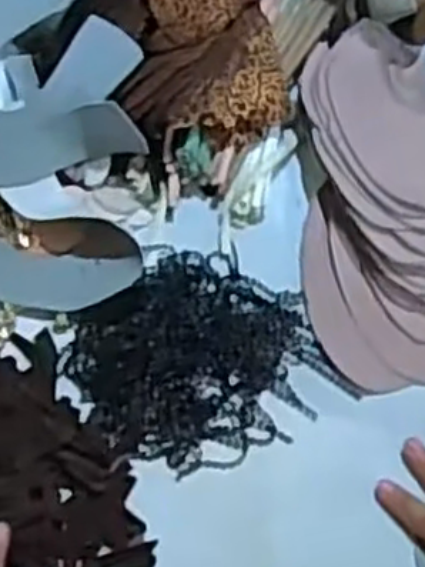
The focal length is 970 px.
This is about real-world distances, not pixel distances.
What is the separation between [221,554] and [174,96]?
0.322m

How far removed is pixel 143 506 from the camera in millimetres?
662

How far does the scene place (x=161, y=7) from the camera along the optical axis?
2.470 feet

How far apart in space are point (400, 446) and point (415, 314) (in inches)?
3.79

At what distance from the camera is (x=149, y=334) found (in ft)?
2.247

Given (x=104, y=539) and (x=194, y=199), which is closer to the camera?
(x=104, y=539)

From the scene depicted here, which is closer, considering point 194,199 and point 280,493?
point 280,493

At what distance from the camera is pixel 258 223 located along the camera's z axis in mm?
751

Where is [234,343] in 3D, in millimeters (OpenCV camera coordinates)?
(16, 42, 703)

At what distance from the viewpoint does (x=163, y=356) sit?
683 mm

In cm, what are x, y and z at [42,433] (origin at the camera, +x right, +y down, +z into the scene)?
(-11.1, 9.7, 66.2)

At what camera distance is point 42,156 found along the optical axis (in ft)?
2.442

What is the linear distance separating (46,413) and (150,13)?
31.6 cm

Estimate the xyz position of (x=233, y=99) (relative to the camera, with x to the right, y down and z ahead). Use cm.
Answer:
(1.6, -14.0, 73.1)

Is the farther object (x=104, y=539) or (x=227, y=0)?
(x=227, y=0)

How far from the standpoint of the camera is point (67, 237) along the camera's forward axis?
73.3 cm

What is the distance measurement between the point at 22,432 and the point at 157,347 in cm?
10.4

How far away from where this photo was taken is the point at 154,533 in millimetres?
658

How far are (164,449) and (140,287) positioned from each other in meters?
0.114

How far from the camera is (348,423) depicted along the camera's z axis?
68.6 cm

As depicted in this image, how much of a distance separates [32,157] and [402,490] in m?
0.362
